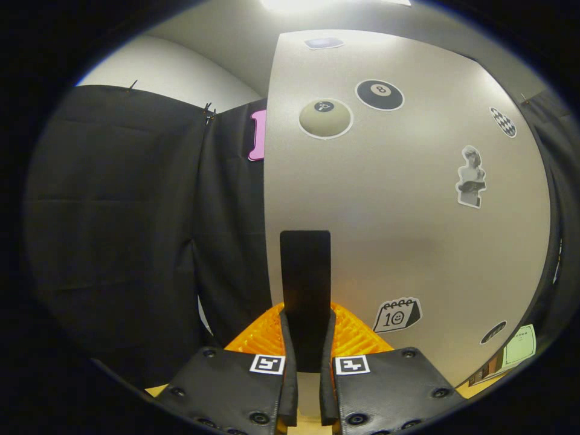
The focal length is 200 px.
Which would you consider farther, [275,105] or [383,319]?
[275,105]

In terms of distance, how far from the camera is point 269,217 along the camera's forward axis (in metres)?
0.146

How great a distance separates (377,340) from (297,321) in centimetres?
5.3

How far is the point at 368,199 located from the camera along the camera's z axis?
0.127 m

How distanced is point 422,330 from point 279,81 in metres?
0.299

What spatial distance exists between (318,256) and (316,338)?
0.217 ft

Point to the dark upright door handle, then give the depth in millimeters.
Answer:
(305, 290), 109 millimeters

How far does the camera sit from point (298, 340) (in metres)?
0.105

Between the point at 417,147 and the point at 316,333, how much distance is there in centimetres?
17.0

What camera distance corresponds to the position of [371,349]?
2.70 inches

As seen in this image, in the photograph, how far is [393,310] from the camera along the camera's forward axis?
0.400ft

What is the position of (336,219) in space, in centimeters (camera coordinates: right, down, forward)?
(3.2, 0.1, 13.3)

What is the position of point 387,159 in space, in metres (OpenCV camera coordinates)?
(0.071, -0.050, 0.123)

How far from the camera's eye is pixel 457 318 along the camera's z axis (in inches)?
4.05

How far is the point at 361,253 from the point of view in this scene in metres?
0.129

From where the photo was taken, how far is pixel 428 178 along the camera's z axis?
0.376 ft

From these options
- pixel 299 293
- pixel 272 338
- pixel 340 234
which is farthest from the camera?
pixel 340 234
